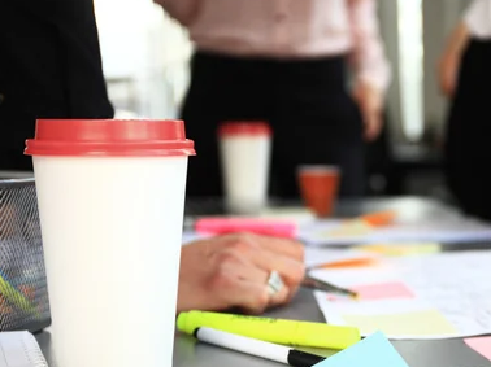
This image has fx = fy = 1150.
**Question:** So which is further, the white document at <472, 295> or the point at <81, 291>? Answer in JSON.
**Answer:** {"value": "white document at <472, 295>"}

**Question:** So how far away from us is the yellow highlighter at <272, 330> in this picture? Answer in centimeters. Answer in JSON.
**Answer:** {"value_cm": 72.4}

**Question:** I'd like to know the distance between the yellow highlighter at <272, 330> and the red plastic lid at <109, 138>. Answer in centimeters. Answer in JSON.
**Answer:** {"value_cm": 18.4}

